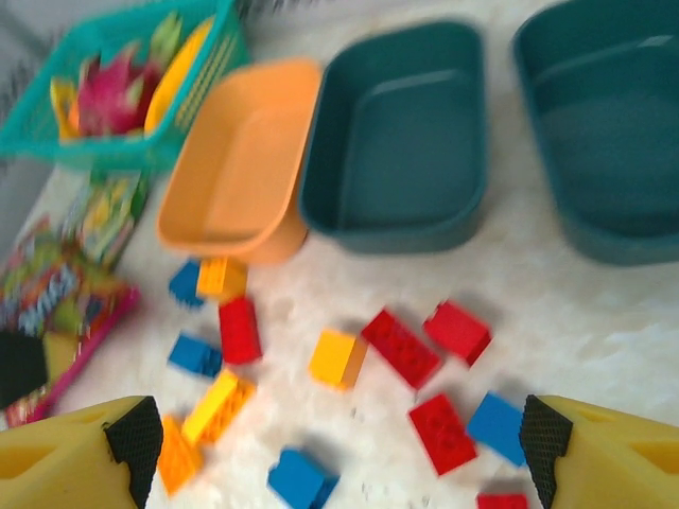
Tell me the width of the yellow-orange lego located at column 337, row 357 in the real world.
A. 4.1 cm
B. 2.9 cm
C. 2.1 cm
A.
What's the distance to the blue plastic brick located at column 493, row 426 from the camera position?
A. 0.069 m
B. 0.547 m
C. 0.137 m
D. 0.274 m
D.
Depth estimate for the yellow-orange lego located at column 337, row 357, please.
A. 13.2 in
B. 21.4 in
A.
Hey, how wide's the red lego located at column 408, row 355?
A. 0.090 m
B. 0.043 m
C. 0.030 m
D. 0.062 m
C.
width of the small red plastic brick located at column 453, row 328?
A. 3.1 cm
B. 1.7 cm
A.
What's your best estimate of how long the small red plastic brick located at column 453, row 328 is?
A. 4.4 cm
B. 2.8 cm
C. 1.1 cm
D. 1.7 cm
A.
